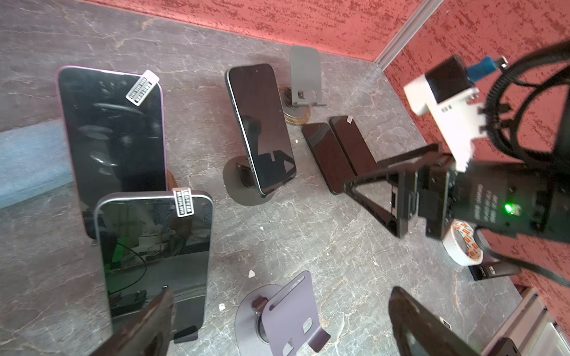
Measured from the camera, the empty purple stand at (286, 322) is 19 cm away.
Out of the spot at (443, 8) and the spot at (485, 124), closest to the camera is the spot at (485, 124).
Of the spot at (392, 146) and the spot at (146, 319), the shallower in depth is the spot at (146, 319).
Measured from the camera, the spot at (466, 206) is 19 cm away.
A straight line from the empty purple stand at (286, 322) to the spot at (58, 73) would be 26 cm long.
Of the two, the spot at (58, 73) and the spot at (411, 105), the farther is the spot at (411, 105).
